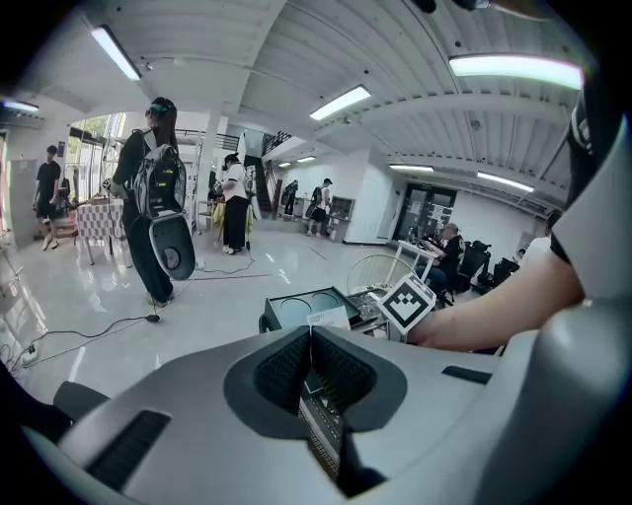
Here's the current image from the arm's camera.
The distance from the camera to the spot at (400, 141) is 2.58 m.
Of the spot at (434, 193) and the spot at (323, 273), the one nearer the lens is the spot at (323, 273).
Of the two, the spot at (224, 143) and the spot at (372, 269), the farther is the spot at (224, 143).
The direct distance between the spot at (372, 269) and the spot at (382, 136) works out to 2.97 m.
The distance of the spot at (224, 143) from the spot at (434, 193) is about 9.15 m.
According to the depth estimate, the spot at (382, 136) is 2.65 m from the camera.
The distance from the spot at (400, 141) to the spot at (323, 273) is 3.35 m.
